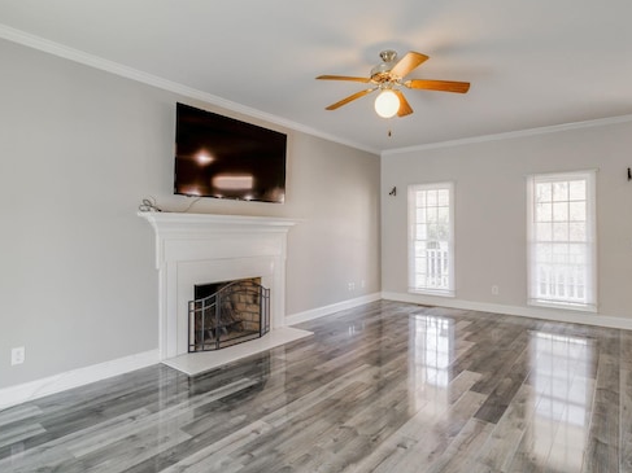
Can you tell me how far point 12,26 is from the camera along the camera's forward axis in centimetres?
275

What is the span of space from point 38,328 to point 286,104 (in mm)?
3175

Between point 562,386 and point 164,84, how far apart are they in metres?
4.42

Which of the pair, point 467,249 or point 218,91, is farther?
point 467,249

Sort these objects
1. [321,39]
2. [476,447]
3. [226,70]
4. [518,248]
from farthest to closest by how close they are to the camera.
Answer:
[518,248], [226,70], [321,39], [476,447]

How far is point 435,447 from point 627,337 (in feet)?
12.2

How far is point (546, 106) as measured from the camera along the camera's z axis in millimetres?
4496

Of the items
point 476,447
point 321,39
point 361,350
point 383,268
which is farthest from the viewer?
point 383,268

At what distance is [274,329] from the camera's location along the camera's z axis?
4.80 meters

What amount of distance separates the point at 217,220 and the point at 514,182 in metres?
4.32

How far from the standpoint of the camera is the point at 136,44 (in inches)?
118

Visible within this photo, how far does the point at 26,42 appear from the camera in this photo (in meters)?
2.87

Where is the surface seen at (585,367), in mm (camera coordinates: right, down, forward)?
(2483, 1206, 3571)

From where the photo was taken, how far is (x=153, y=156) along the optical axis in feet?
12.0

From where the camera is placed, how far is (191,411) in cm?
272

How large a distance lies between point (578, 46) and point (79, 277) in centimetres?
441

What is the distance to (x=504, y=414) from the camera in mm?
2686

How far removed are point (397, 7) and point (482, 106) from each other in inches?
96.5

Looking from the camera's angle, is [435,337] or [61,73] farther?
[435,337]

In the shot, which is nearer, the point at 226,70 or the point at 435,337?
the point at 226,70

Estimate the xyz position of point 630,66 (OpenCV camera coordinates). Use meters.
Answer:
(2.78, -1.51, 3.41)

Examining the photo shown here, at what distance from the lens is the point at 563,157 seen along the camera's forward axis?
5.29 meters

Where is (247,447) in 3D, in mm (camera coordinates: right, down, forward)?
(-405, 1242, 2272)
